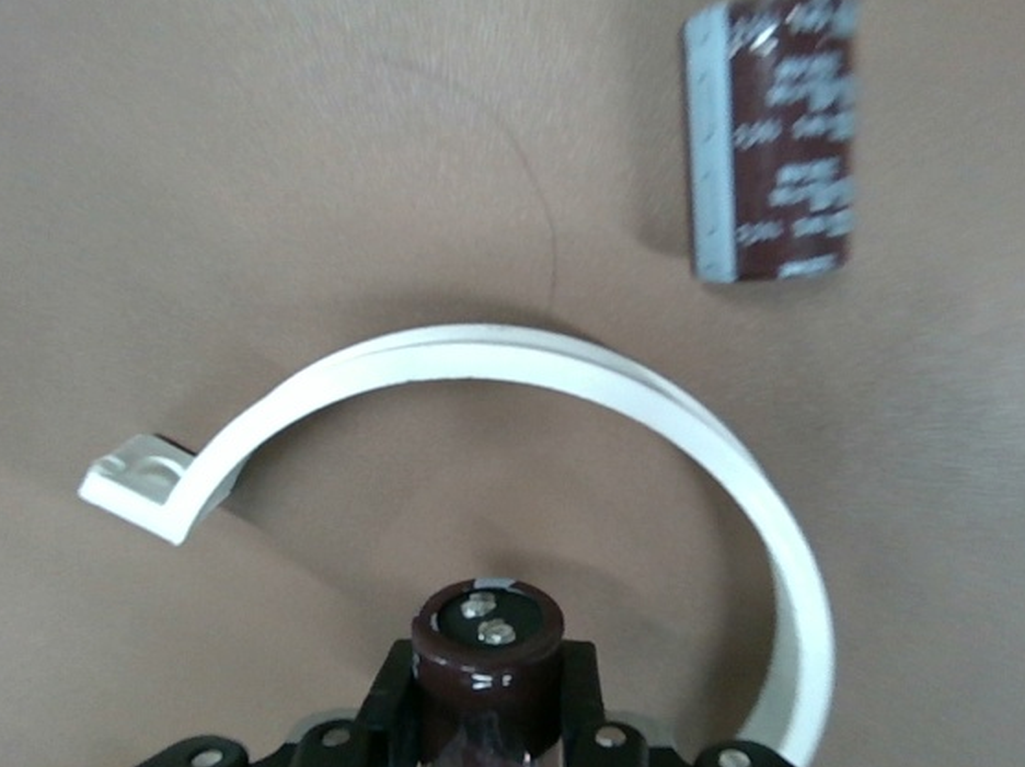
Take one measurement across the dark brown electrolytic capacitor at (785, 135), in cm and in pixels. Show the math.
Real size ≈ 2.8 cm
Edge pixels: (690, 138), (852, 133)
Apparent size = √((852 − 690)² + (138 − 133)²) = 162 px
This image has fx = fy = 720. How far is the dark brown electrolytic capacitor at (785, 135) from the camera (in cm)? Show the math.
Distance from the camera = focal length × real size ÷ apparent size = 720 × 2.8 ÷ 162 = 12.4 cm
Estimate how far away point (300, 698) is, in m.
0.203
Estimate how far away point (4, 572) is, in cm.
19.6
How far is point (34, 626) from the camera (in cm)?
20.2
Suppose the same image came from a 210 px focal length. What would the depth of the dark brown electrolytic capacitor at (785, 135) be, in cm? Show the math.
Distance from the camera = focal length × real size ÷ apparent size = 210 × 2.8 ÷ 162 = 3.6 cm
